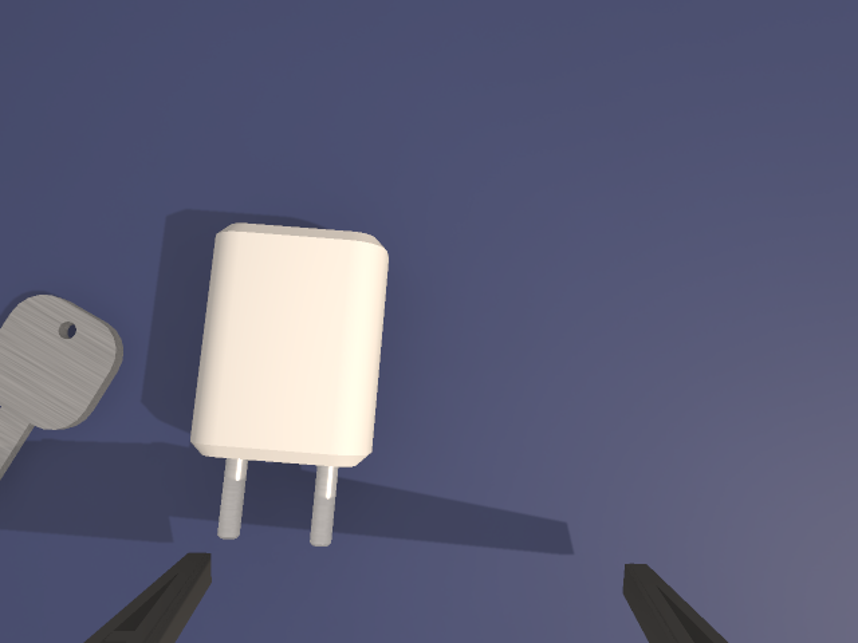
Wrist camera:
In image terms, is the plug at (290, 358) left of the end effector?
yes

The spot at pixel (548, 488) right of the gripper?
yes

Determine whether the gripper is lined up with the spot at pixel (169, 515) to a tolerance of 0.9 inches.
no

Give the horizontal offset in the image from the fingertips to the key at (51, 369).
left: 8.2 centimetres

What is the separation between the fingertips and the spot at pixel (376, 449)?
2.8 centimetres

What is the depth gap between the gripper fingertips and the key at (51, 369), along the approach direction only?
2.0 centimetres

